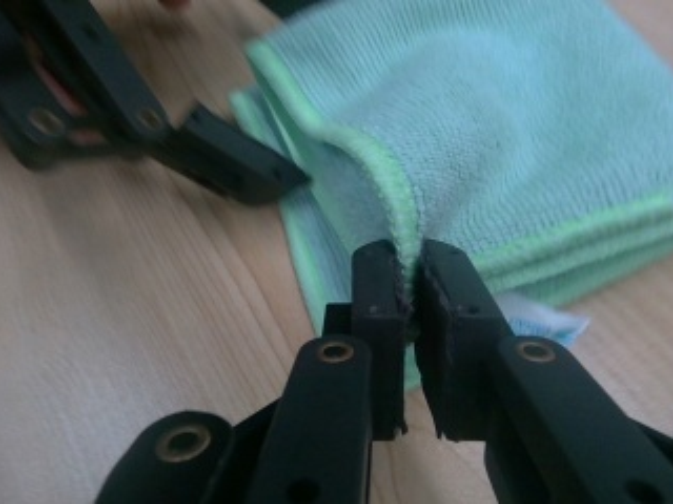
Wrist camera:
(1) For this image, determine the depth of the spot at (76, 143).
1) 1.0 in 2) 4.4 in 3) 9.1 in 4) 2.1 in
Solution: 2
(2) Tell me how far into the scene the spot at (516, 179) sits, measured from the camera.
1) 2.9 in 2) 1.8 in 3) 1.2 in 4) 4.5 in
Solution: 4
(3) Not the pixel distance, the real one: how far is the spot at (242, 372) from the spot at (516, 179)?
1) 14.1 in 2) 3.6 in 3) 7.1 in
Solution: 2
